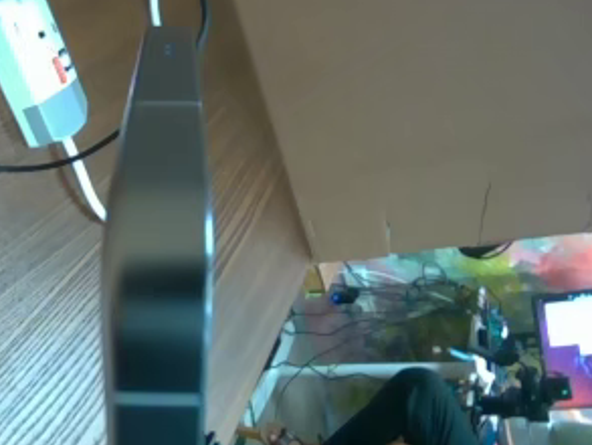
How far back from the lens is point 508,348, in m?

Roughly 2.341 m from the viewpoint.

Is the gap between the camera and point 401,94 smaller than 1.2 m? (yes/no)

Yes

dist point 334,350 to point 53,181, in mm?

Somewhere around 2339 mm.

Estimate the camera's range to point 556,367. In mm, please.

Point 556,367 sits about 2520 mm away.

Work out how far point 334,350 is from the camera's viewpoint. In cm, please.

Approximately 271.8 cm.

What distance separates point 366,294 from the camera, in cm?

Its depth is about 280.8 cm.

